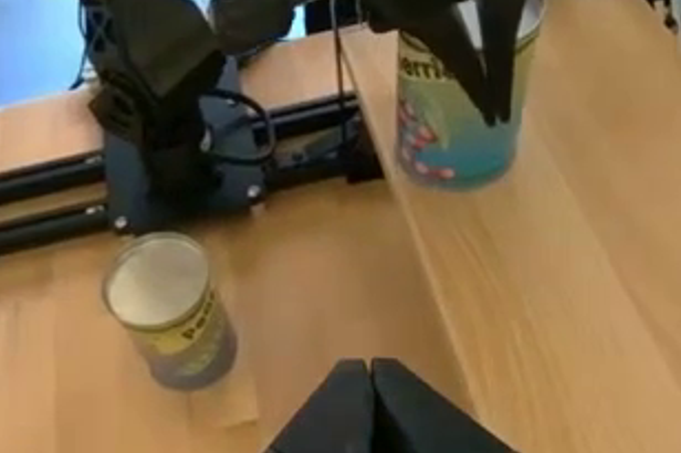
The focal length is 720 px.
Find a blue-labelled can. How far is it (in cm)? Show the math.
Pixel: (162, 295)
Endpoints: (133, 338), (214, 284)
Apparent span = sqrt((214 - 133)**2 + (338 - 284)**2) = 97 px
True span ~ 5.9 cm
Distance = focal length * true span / apparent span = 720 * 5.9 / 97 = 43.8 cm
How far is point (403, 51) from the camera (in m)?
0.325
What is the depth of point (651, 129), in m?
0.400
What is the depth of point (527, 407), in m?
0.319
